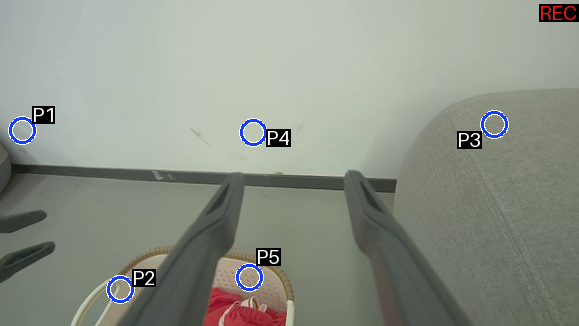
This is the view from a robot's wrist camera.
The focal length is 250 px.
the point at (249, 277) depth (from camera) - 0.410 metres
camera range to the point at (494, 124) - 0.259 metres
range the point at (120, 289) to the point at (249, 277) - 0.200 metres
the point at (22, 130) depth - 0.738 metres
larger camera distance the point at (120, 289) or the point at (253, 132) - The point at (253, 132)
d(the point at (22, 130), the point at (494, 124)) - 1.142 metres
